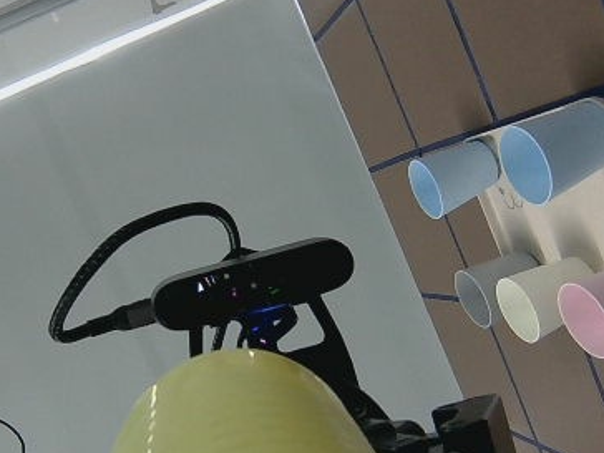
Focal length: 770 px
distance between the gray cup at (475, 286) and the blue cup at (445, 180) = 16.1 cm
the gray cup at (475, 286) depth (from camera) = 98.2 cm
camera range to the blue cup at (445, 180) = 89.6 cm
